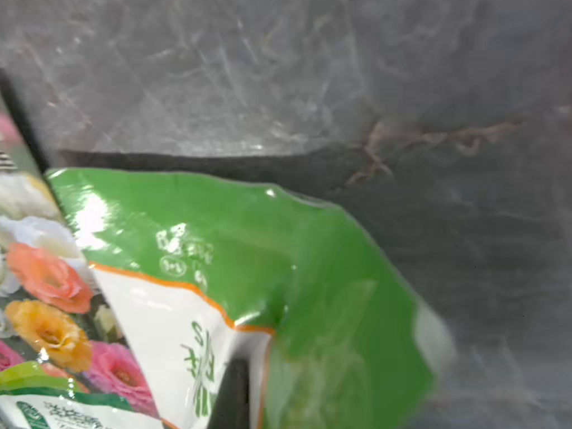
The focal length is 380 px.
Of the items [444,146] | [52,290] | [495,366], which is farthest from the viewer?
[52,290]

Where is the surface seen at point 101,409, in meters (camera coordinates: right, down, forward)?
(-0.081, 0.079, 0.163)

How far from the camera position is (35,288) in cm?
12.2

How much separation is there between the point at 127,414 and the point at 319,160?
5.65 inches

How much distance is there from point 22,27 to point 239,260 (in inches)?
2.67

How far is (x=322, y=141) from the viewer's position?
2.76 inches

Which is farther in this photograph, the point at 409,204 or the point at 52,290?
the point at 52,290

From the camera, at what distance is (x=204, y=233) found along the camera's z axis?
0.09m

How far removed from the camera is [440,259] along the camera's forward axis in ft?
0.26

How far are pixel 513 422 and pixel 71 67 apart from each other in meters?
0.13

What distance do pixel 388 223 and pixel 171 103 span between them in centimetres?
4.9

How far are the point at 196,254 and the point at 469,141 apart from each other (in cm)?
6.3

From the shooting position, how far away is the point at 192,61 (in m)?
0.07

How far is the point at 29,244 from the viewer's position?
109 mm

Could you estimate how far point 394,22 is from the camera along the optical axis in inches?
2.22

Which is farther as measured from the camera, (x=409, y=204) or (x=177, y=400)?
(x=177, y=400)

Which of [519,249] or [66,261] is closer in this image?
[519,249]

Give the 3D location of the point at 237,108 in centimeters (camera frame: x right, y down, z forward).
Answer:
(-1.0, -1.9, 7.0)

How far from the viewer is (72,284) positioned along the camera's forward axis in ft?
0.38

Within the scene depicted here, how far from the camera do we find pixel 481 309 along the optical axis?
8.2 cm

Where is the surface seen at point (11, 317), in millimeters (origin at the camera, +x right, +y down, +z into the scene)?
(-107, 37, 138)

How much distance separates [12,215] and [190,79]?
0.08 meters

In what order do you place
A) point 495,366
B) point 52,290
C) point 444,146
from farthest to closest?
point 52,290 > point 495,366 > point 444,146
